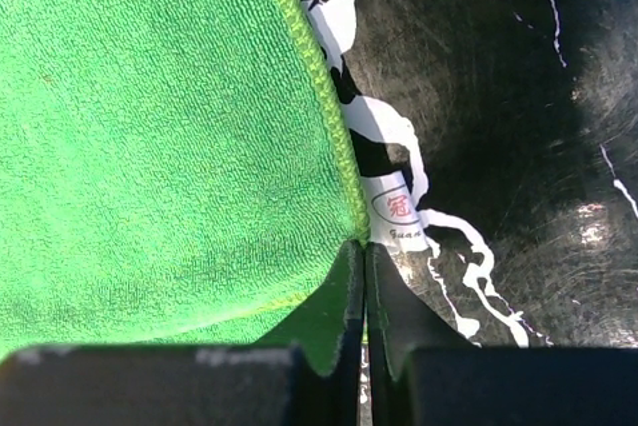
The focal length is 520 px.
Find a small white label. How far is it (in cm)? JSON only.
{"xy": [397, 226], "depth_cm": 15.5}
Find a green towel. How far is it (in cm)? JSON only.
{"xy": [147, 170], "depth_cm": 16.5}
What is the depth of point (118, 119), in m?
0.160
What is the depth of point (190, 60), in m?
0.147
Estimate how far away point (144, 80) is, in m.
0.152
